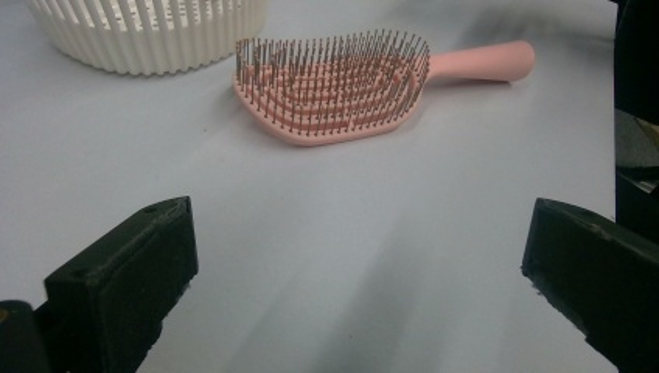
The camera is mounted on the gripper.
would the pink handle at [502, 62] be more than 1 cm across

Yes.

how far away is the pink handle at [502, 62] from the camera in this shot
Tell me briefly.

24.7 cm or so.

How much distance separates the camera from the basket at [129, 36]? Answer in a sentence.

The basket at [129, 36] sits about 18.2 cm away.

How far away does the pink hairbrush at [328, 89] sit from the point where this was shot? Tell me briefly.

Close to 20.9 cm.

